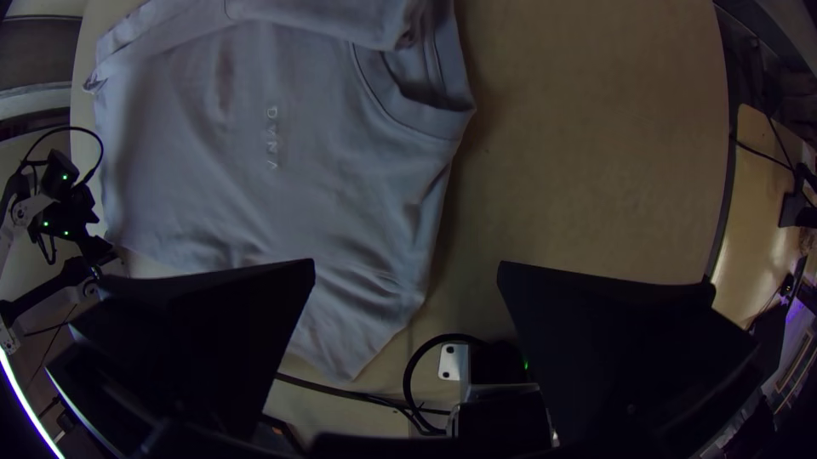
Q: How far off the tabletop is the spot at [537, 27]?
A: 0 mm
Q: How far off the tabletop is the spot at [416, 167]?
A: 16 mm
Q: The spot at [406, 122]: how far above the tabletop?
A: 15 mm
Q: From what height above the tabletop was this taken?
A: 220 mm
